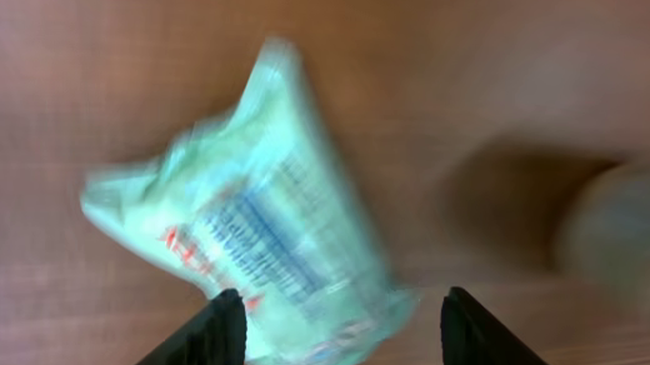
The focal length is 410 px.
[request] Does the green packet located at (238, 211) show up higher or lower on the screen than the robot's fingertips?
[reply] In the photo, the green packet located at (238, 211) appears higher than the robot's fingertips.
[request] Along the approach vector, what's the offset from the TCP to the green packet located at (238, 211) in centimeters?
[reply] Approx. 4.7 centimetres.
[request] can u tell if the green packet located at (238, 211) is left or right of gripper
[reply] For the green packet located at (238, 211), it's left.
